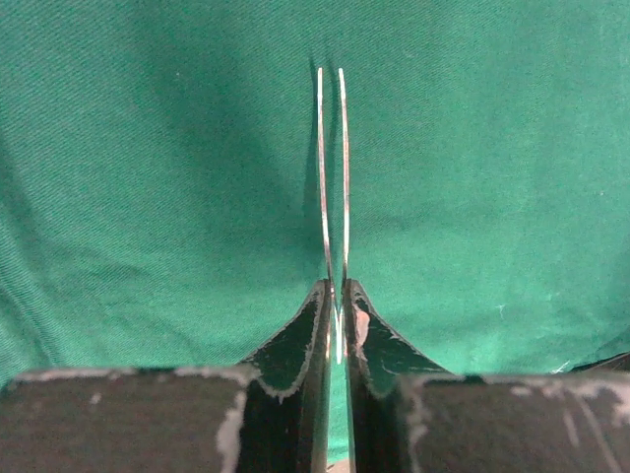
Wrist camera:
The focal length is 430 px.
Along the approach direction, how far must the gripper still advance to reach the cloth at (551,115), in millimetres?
56
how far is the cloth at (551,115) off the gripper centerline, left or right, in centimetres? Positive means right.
+8.1
